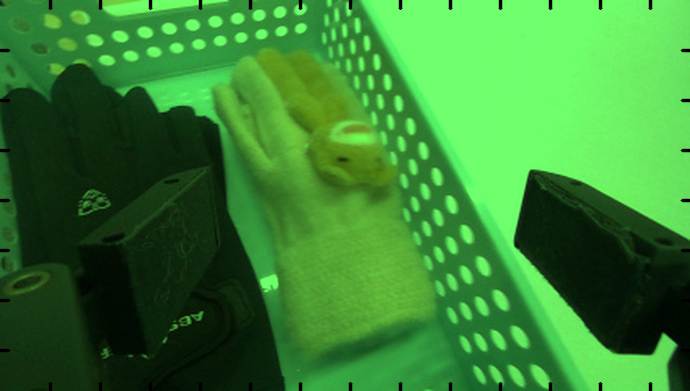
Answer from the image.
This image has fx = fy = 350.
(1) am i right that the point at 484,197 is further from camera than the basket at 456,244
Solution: yes
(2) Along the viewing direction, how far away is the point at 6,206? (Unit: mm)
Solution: The z-distance from the camera to the point at 6,206 is 169 mm.
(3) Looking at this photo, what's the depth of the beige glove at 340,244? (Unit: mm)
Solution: The beige glove at 340,244 appears at a camera distance of 172 mm.
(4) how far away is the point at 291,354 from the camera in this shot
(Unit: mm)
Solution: The point at 291,354 has a depth from the camera of 185 mm.
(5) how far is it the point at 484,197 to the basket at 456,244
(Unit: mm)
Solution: distance from the point at 484,197 to the basket at 456,244 is roughly 95 mm
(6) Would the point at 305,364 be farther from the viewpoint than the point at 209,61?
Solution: no
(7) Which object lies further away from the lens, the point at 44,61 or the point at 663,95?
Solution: Of the point at 44,61 and the point at 663,95, the one farther from the camera is the point at 663,95.
